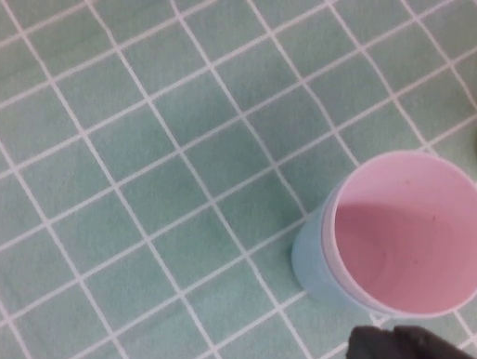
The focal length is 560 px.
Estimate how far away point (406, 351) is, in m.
0.100
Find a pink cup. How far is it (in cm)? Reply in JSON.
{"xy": [403, 237], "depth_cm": 30.3}
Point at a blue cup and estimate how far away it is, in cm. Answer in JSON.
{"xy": [312, 270], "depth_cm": 28.3}
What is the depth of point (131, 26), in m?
0.347
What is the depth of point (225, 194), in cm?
33.1
